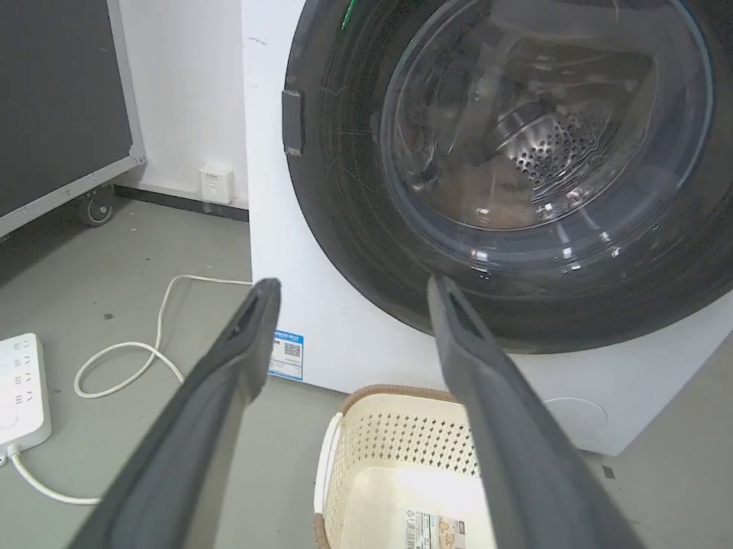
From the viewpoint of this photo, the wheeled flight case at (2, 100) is 67.6cm away.
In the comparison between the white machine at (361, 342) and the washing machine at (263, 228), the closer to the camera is the washing machine.
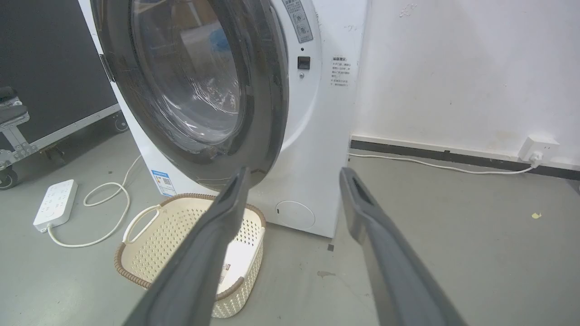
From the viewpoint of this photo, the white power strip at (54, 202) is 77.5cm away.
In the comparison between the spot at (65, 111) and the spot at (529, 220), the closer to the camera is the spot at (529, 220).
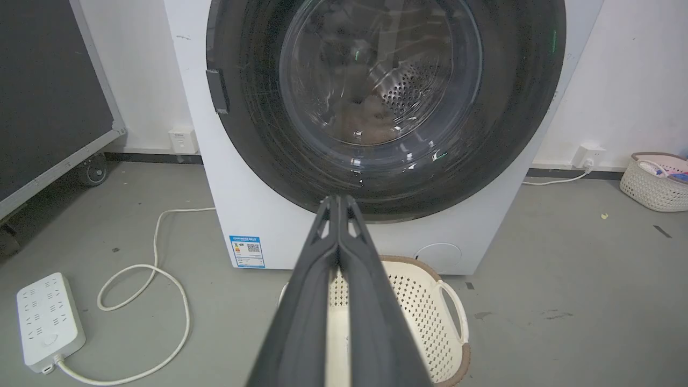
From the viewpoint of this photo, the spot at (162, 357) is 51.3cm away.
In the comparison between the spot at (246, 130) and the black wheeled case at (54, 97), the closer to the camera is the spot at (246, 130).
